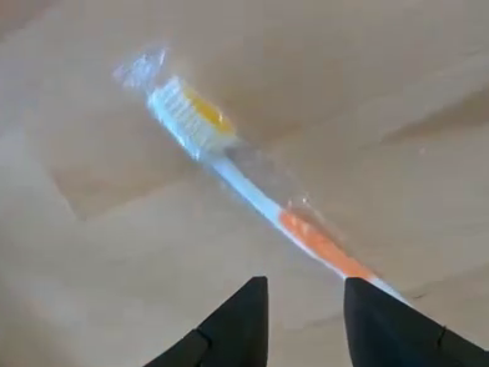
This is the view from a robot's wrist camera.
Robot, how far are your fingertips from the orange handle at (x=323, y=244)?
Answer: 7.5 cm.
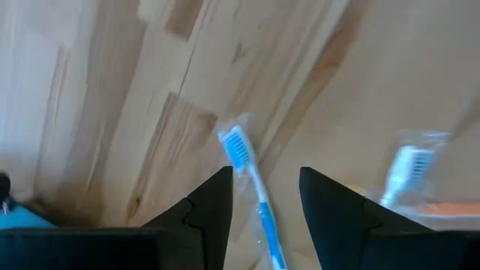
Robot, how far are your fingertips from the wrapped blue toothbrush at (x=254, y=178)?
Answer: 9.4 cm.
